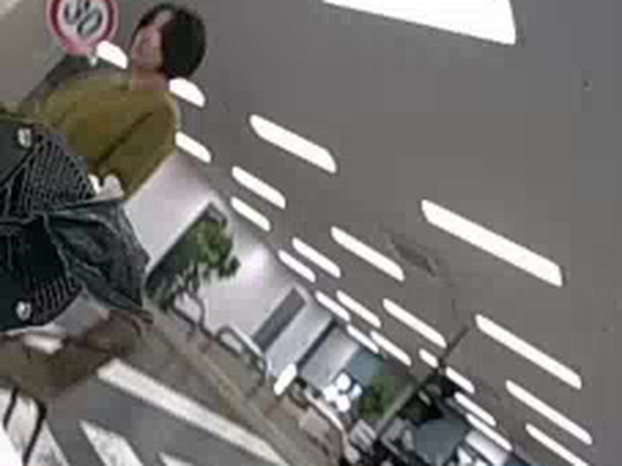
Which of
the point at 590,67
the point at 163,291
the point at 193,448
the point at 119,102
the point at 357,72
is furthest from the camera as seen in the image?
the point at 163,291

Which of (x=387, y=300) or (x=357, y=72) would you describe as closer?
(x=357, y=72)

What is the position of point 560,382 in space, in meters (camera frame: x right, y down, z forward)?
(2.716, 1.633, 6.663)

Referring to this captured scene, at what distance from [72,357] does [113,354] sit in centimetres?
13.6

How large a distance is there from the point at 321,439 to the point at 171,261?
3.189 m

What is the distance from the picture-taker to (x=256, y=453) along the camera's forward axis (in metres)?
6.004

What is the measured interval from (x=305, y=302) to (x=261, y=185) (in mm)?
1819

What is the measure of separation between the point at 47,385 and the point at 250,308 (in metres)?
6.497

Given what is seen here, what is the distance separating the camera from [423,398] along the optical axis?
6.818 m

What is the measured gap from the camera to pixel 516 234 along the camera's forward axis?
4425mm

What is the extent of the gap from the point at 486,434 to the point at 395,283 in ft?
10.687

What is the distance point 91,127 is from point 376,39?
7.223 ft

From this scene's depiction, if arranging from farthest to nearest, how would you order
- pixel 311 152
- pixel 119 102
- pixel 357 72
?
pixel 311 152
pixel 357 72
pixel 119 102

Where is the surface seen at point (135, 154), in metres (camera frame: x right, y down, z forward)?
(-0.557, -0.248, 1.852)

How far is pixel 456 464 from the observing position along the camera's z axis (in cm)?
900.4

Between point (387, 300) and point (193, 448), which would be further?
point (387, 300)

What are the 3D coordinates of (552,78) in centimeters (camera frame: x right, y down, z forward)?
(110.6, -71.6, 277.2)

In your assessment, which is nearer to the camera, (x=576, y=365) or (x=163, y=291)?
(x=576, y=365)

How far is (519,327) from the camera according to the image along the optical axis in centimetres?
614.9

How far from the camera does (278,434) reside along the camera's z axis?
7.232 meters

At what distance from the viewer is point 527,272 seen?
4.849 m

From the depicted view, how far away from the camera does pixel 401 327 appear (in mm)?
8720

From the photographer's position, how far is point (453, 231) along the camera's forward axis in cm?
513.4
